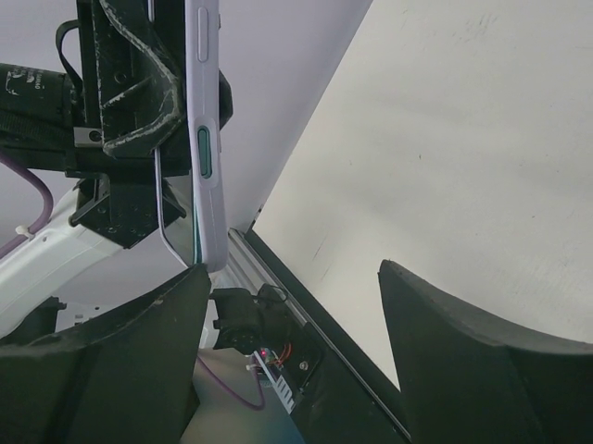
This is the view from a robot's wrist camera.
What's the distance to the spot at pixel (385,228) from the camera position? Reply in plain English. The range from the camera to the spot at pixel (385,228) is 52.4 centimetres.
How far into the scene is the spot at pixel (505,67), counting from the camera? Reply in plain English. From the lens, the spot at pixel (505,67) is about 45.3 centimetres away.
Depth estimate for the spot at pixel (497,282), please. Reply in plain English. The depth of the spot at pixel (497,282) is 39.4 centimetres.
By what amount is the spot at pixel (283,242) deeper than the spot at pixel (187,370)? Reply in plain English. Behind the spot at pixel (187,370), at a greater camera distance, sits the spot at pixel (283,242), by 57.4 centimetres.
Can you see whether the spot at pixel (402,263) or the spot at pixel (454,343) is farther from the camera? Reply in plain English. Between the spot at pixel (402,263) and the spot at pixel (454,343), the object deeper in the scene is the spot at pixel (402,263).
